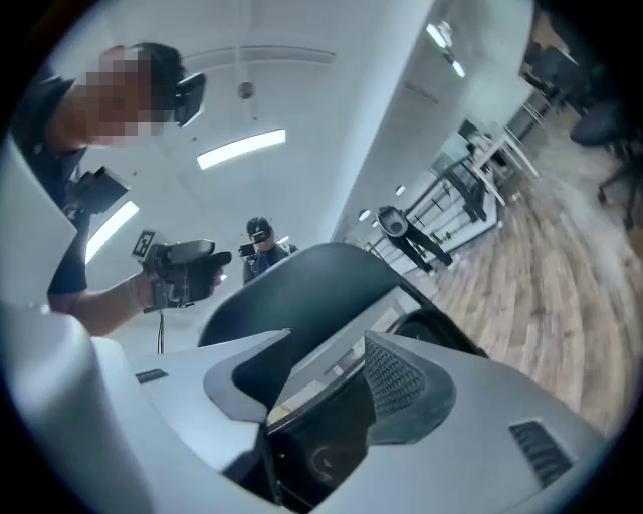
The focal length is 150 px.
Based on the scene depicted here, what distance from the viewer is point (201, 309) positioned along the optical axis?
4078 mm

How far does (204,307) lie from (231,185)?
405.7 cm

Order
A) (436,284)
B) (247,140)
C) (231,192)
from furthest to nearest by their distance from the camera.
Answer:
1. (231,192)
2. (436,284)
3. (247,140)

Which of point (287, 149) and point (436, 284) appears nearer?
point (436, 284)

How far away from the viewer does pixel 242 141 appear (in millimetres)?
1445

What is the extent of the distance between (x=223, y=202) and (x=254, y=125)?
1691 millimetres

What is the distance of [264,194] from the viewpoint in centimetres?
347.9

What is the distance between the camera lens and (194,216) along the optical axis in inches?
100.29

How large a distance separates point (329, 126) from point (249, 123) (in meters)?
1.510

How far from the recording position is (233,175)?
250.7cm

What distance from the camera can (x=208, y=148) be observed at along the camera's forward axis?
1.772 meters

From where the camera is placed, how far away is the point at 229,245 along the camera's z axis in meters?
4.048

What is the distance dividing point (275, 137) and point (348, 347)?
2.396 m

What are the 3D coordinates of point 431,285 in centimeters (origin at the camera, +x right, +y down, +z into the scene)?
(147.2, 38.9, 180.3)

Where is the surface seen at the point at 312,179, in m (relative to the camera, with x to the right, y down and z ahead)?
(-0.296, -2.095, 3.781)

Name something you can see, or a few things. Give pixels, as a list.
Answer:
- folding chair (301, 286)

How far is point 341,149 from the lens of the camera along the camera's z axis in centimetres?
267.2

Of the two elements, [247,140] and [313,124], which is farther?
[313,124]
